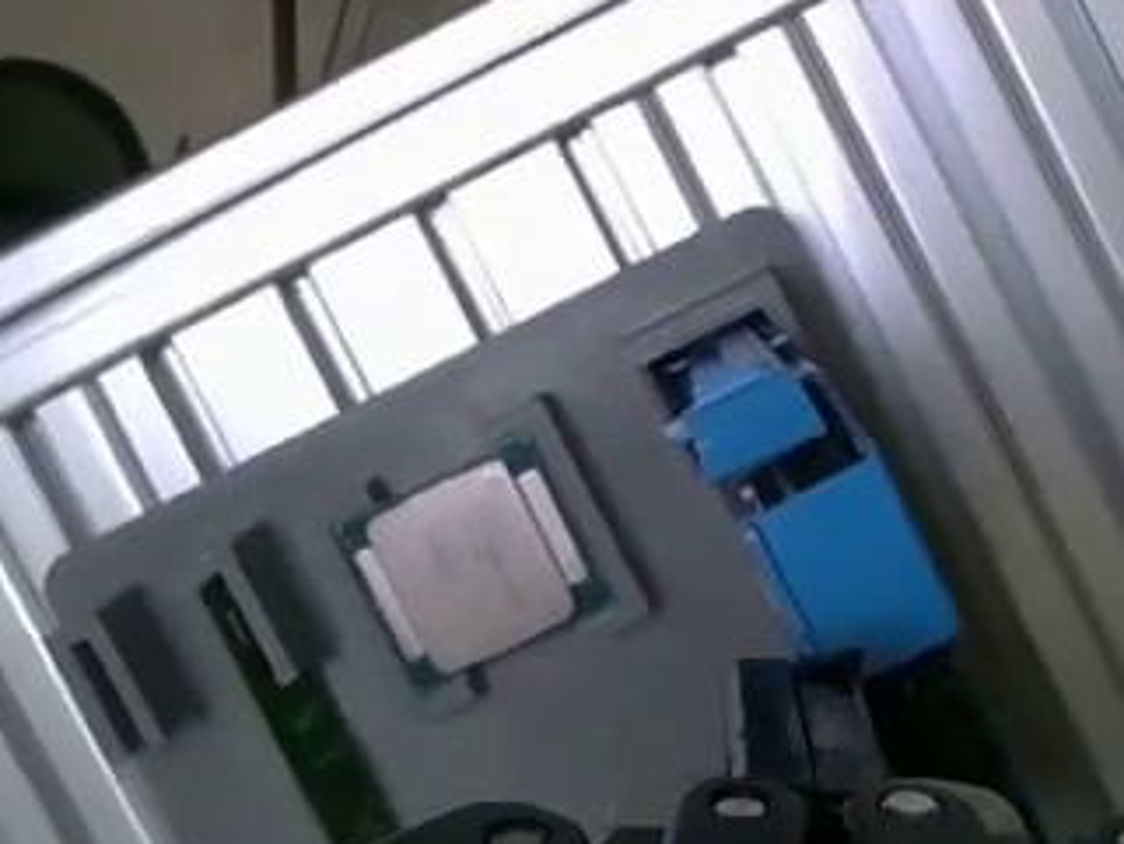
Could you tell me the width of the chip? Answer in cm. Roughly is fine.
Answer:
5
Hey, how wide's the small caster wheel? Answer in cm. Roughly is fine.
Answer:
not in view
